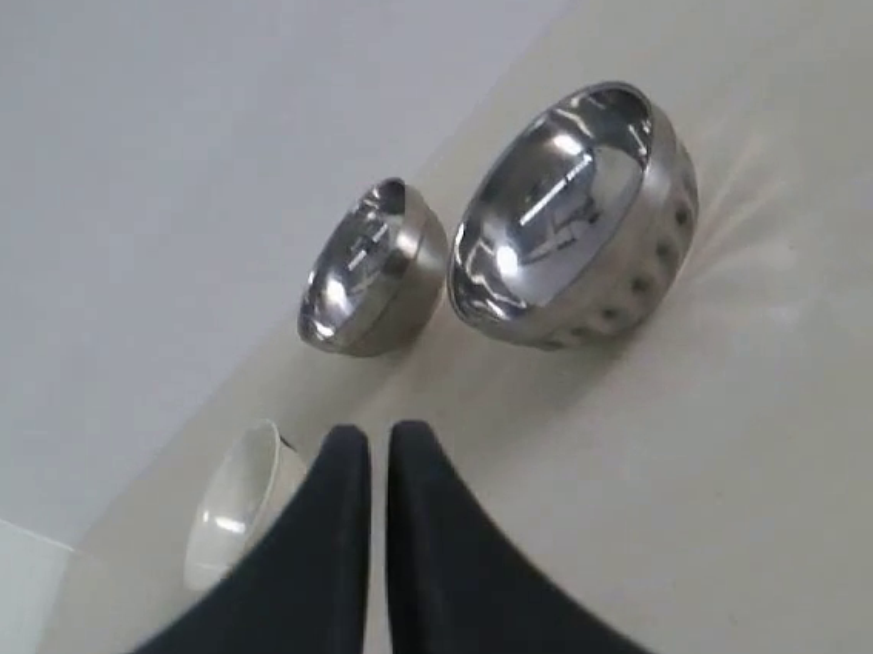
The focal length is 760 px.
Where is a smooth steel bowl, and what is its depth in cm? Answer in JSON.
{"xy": [570, 246], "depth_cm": 42.3}
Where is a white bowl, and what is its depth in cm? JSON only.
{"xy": [259, 476], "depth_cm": 45.8}
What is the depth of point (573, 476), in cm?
35.2
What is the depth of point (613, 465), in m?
0.336
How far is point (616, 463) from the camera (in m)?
0.335
